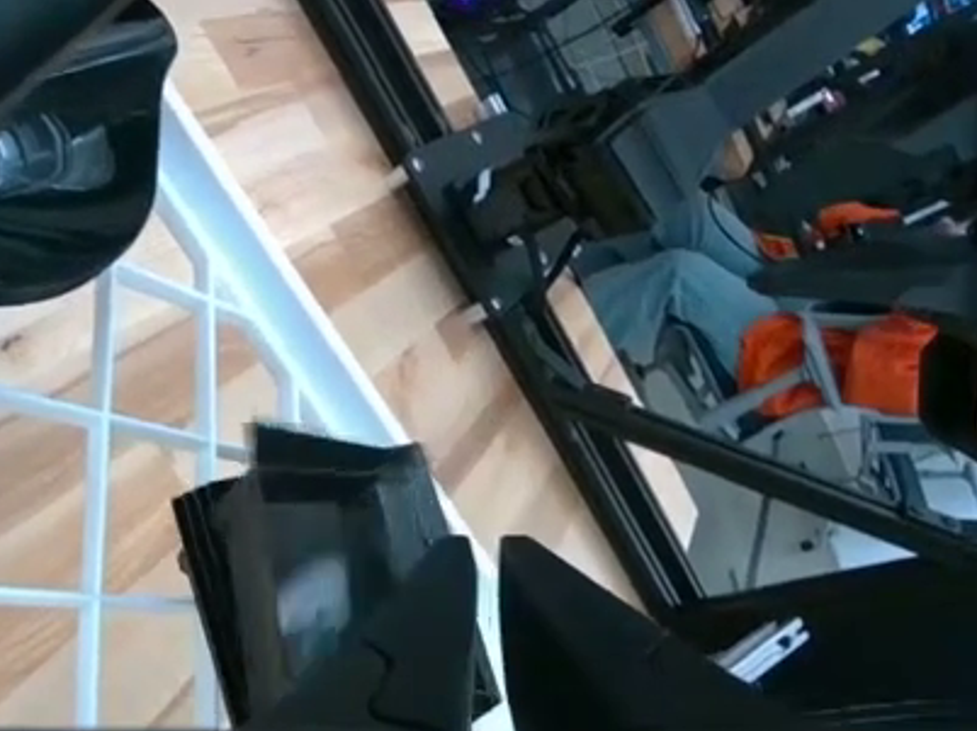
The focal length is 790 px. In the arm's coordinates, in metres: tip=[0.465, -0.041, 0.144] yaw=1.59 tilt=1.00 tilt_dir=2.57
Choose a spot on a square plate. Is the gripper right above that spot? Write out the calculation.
Square plate: at (329, 552)
Spot straight below the gripper: (303, 627)
Error right in the image ≈ 0.005 m
Error up in the image ≈ 0.016 m
Image right, in the arm's axes = (cos(yaw), sin(yaw)) = (cos(1.59), sin(1.59)) = (-0.019, 1.000)
Image up, in the arm's axes = (-sin(yaw), cos(yaw)) = (-1.000, -0.019)
Move = error right × image right + error up × image up = 0.005 × (-0.019, 1.000) + 0.016 × (-1.000, -0.019) = (-0.016, 0.005) m
Target = tip + move = (0.465, -0.041) + (-0.016, 0.005) = (0.449, -0.036) m
Distance to move = √((-0.016)² + 0.005²) = 0.017 m
Lined up (within 0.02 m)? 0.017 < 0.02, so yes
